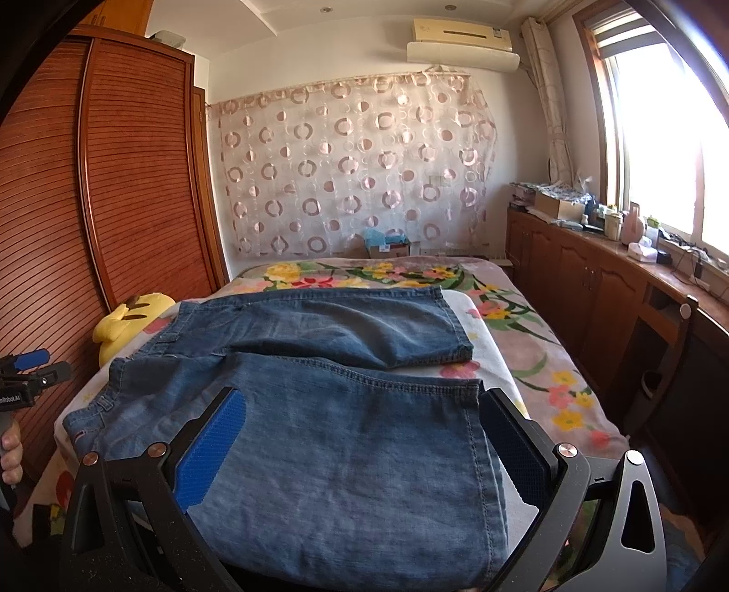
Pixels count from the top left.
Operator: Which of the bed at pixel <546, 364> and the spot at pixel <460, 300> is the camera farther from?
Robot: It would be the bed.
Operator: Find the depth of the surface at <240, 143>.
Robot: I'd say 1.85 m.
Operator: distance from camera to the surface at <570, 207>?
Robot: Around 1.26 m.
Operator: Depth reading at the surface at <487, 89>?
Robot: It's about 1.51 m away.
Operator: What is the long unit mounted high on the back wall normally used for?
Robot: Cooling or heating the room
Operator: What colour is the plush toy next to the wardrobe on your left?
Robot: The plush toy is yellow.
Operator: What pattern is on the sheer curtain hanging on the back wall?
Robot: Circles and rings
